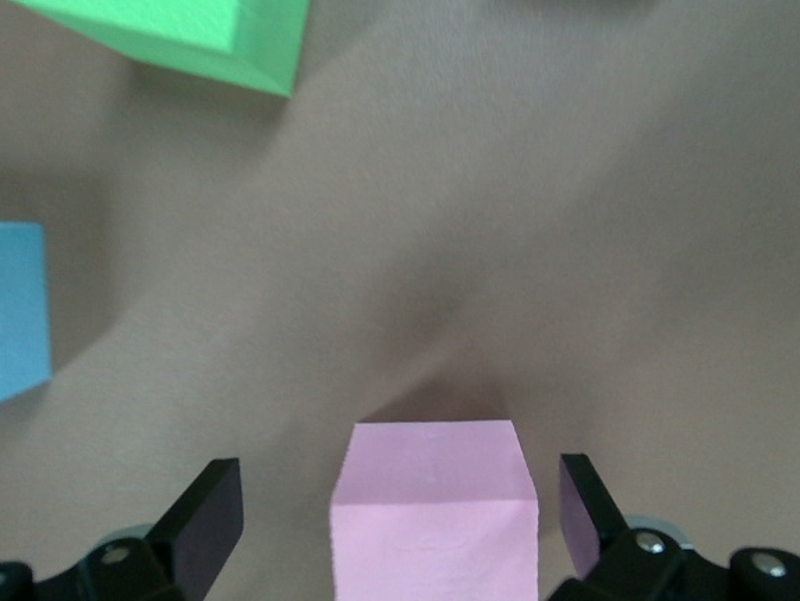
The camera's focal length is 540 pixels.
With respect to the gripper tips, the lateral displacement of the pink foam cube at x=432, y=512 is 10mm right.
